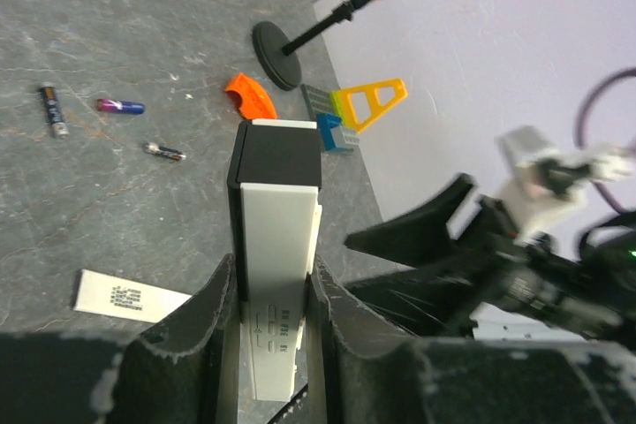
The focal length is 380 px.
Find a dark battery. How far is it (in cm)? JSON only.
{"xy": [47, 90], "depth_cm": 27.9}
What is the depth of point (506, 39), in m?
0.732
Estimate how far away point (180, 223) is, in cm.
35.9
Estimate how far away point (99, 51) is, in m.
0.338
